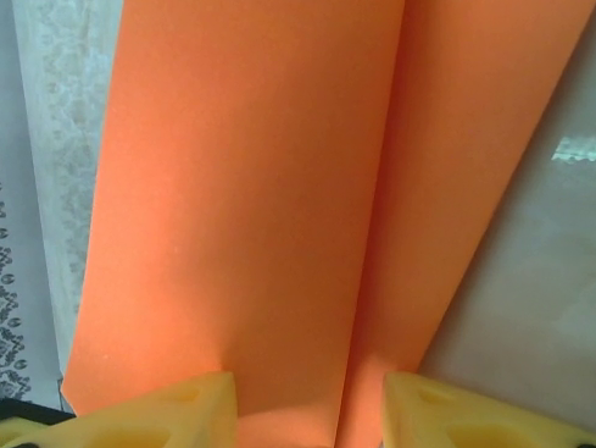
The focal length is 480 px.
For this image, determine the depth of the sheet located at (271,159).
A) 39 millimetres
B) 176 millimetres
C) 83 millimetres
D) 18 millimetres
C
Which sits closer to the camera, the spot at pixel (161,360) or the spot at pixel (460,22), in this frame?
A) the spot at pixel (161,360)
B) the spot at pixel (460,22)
B
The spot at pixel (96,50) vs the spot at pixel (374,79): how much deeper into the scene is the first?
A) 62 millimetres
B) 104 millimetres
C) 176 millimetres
C
